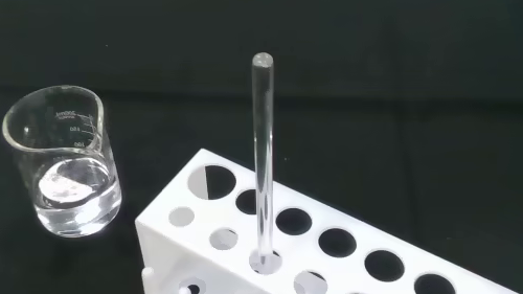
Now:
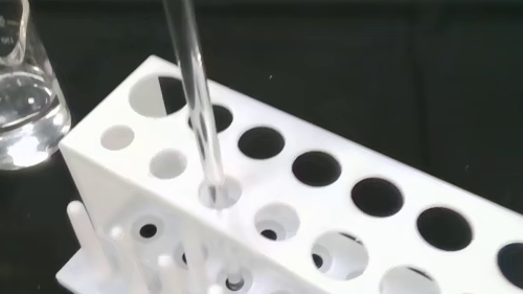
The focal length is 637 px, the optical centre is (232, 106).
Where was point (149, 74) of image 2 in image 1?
[200, 165]
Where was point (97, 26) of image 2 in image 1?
[136, 112]
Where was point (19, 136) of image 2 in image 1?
[84, 210]
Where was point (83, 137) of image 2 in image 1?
[154, 216]
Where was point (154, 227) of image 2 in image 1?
[197, 287]
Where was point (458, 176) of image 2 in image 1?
[441, 246]
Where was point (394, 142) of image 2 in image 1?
[389, 217]
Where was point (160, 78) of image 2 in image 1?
[207, 167]
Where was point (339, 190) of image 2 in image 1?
[356, 260]
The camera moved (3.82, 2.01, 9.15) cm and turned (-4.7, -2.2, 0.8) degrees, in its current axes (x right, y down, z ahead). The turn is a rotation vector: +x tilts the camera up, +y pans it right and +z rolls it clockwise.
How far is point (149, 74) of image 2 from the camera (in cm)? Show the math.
Same point in image 1: (200, 165)
Lens distortion: small
Without the rotation = (200, 165) rotated by (4.7, 2.2, -0.8) degrees = (225, 113)
Disparity in x = 225 - 149 = 76 px
Pixels from centre = 225 - 232 = -7 px
Depth = (focal length * move right - pixels from centre * move ahead) / disparity = (637 * 3.82 - (-7) * 9.15) / 76 = (2433.34 - (-64.05)) / 76 = 2497.39 / 76 = 32.9 cm
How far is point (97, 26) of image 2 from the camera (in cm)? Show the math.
Same point in image 1: (136, 112)
Lens distortion: small
Without the rotation = (136, 112) rotated by (4.7, 2.2, -0.8) degrees = (160, 61)
Disparity in x = 160 - 97 = 63 px
Pixels from centre = 160 - 232 = -72 px
Depth = (focal length * move right - pixels from centre * move ahead) / disparity = (637 * 3.82 - (-72) * 9.15) / 63 = (2433.34 - (-658.8)) / 63 = 3092.14 / 63 = 49.1 cm
